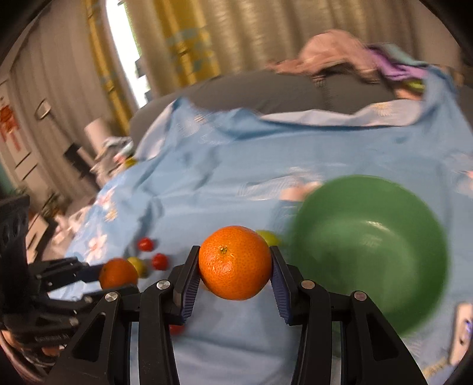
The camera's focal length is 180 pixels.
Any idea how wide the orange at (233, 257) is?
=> About 41 mm.
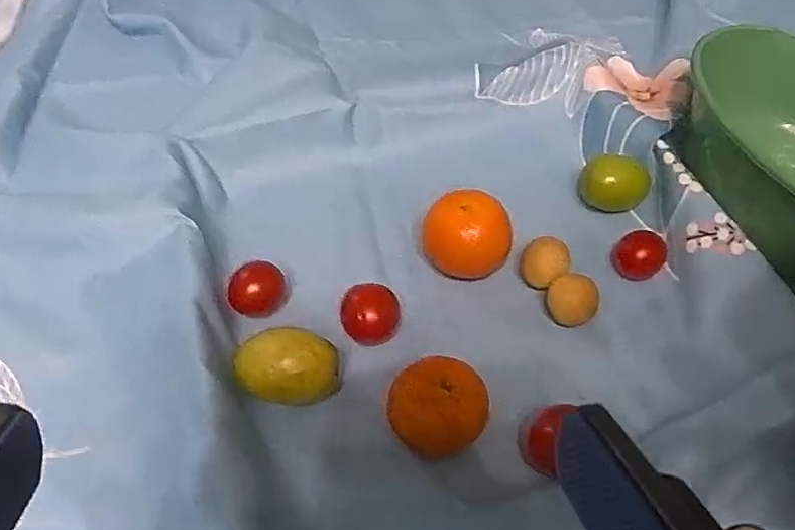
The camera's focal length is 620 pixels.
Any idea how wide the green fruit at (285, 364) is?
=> About 45 mm.
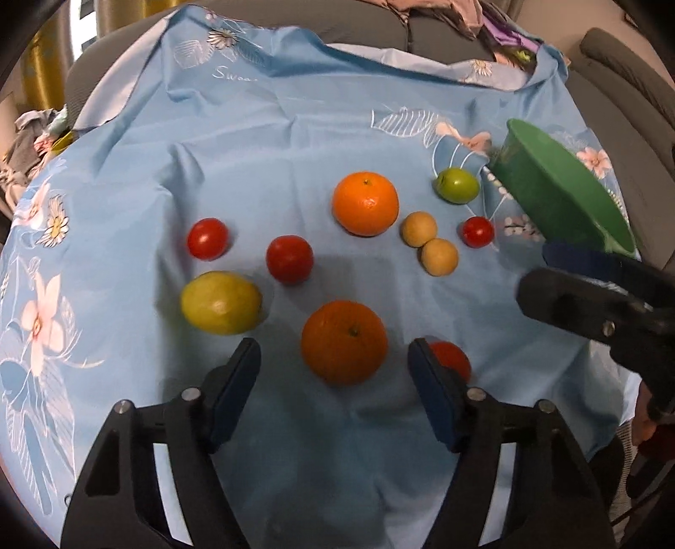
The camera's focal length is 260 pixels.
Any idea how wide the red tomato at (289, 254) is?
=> About 27 mm.
